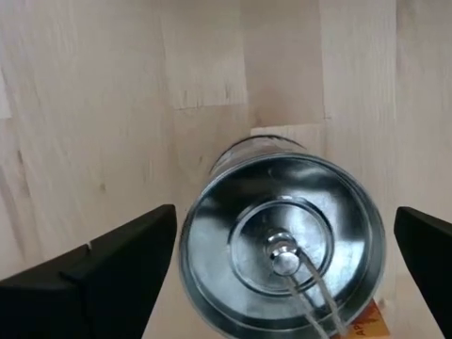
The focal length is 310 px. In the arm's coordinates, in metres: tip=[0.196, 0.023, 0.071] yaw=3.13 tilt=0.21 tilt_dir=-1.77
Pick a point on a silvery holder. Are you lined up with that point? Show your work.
Silvery holder: pixel (281, 247)
Where the gripper would land: (290, 221)
Offset right in the image: about -0.004 m
Offset up in the image: about -0.008 m
Image right, in the arm's axes = (cos(yaw), sin(yaw)) = (cos(3.13), sin(3.13)) = (-1.000, 0.012)
Image up, in the arm's axes = (-sin(yaw), cos(yaw)) = (-0.012, -1.000)
Move = offset right * image right + offset up * image up = -0.004 * (-1.000, 0.012) + (-0.008) * (-0.012, -1.000) = (0.004, 0.008) m
Target = tip + move = (0.196, 0.023) + (0.004, 0.008) = (0.200, 0.031) m
Length of the move = sqrt(0.004^2 + 0.008^2) = 0.009 m
Lined up (within 0.02 m)? 0.009 < 0.02, so yes
